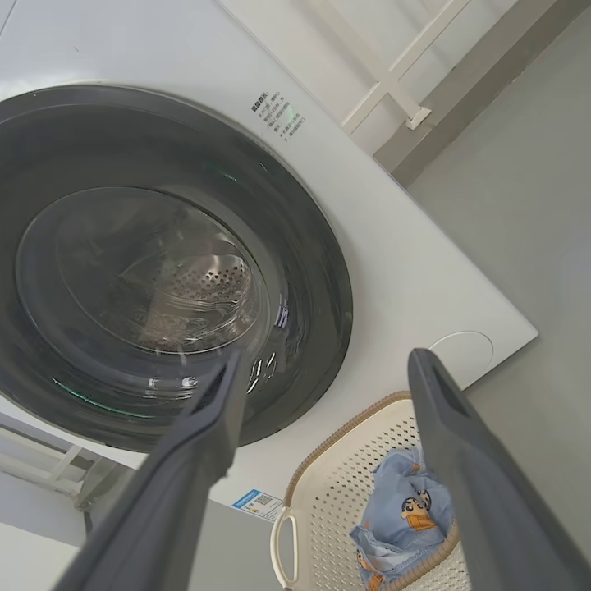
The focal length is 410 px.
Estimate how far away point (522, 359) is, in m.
0.57
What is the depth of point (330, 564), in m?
0.55
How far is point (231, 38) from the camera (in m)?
0.34
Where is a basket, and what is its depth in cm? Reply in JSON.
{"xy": [332, 483], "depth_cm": 61.7}
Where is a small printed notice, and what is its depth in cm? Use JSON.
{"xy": [281, 117], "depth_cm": 37.7}
